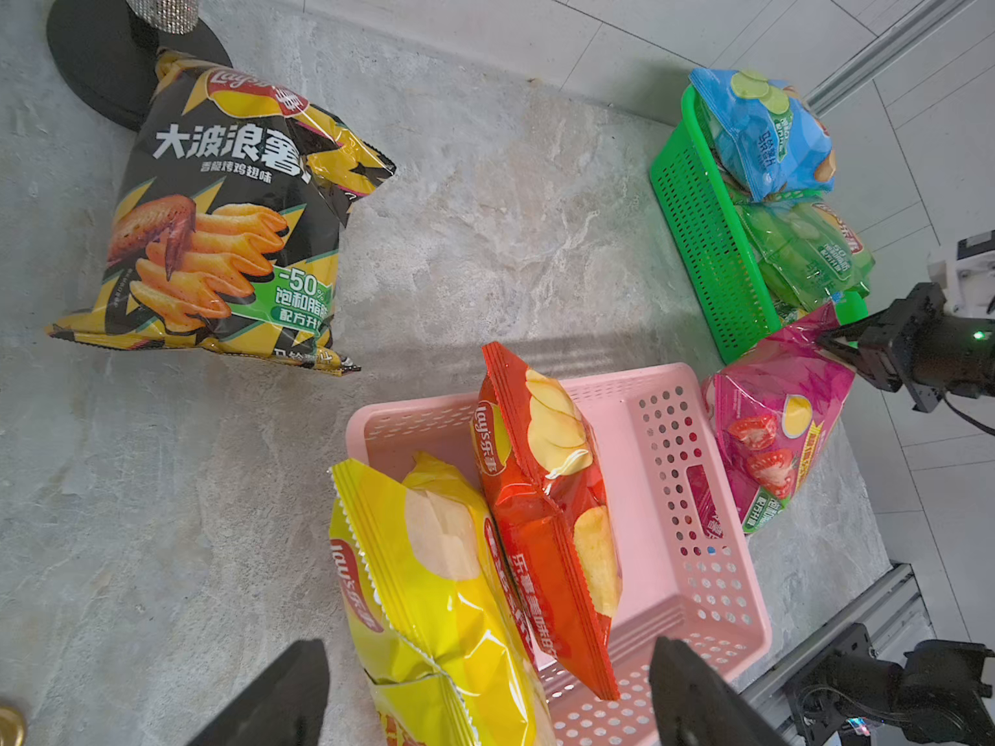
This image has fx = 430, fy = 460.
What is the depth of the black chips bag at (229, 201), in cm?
25.4
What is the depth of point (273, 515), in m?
0.302
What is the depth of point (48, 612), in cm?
24.0
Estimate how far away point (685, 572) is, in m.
0.449
